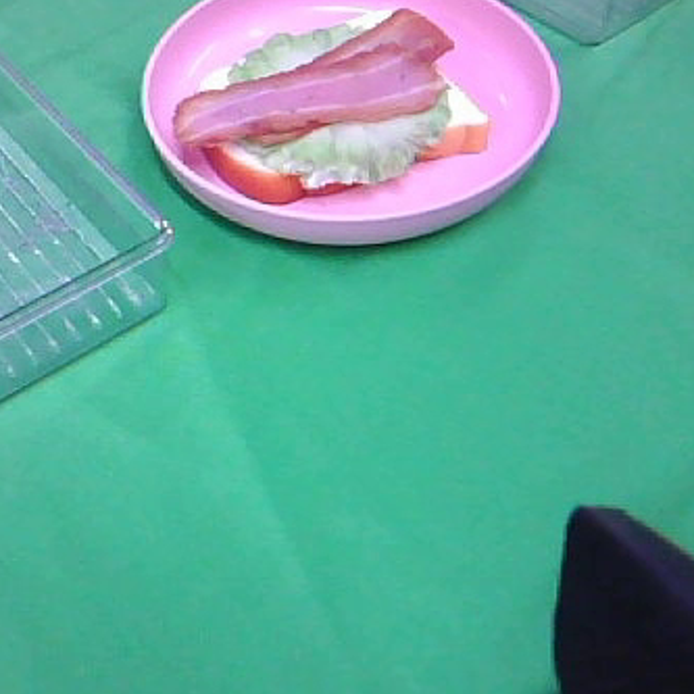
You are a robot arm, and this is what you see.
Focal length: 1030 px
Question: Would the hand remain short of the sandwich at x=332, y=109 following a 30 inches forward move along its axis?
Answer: no

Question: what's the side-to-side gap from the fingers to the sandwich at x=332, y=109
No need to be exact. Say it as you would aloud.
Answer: two inches to the right

